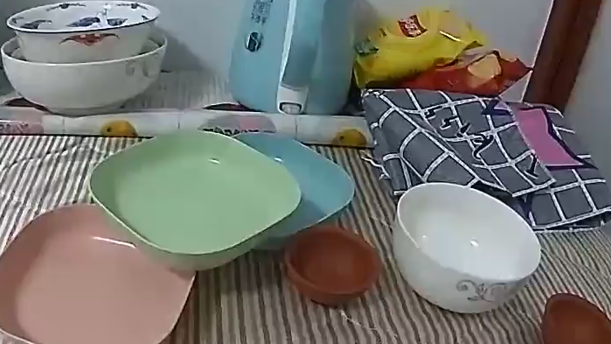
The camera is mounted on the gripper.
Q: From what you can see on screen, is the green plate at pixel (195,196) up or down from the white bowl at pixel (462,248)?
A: Up.
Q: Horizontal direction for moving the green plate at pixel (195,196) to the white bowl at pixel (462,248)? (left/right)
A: Right.
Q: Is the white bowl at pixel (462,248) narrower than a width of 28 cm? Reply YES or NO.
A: YES.
